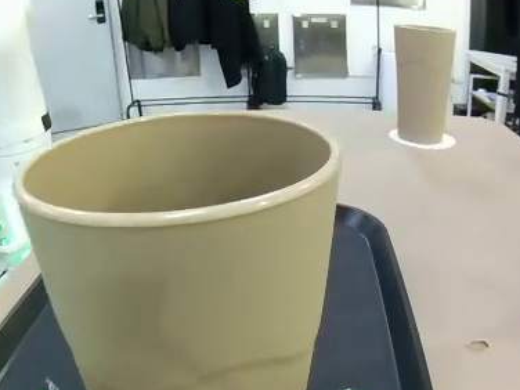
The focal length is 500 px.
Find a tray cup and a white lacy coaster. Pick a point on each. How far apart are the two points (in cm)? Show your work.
Tray cup: pixel (180, 228), depth ≈ 9.5 cm
White lacy coaster: pixel (448, 141), depth ≈ 62.5 cm
Offset in the image plane ≈ 40.2 cm
Depth offset = 62.5 − 9.5 = 53.0 cm
Total distance = √(offset in the image plane² + depth offset²) = √(40.2² + 53.0²) = 66.5 cm
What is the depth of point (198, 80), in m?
3.850
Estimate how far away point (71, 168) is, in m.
0.151
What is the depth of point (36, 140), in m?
0.696
